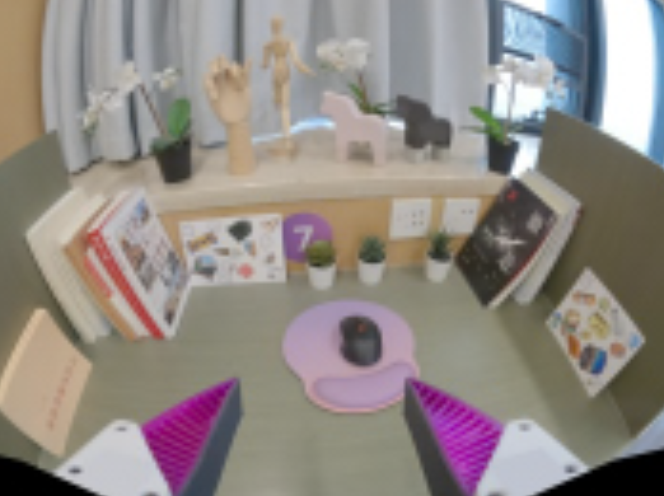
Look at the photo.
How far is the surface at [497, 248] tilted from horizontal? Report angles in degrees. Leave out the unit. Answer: 65
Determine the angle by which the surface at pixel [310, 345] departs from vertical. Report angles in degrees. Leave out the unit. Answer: 89
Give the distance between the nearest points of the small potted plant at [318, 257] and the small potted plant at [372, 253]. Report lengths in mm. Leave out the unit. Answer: 54
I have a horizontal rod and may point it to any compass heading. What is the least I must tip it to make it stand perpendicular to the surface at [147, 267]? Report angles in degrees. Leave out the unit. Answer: 12
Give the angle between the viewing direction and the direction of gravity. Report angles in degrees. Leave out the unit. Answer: 56
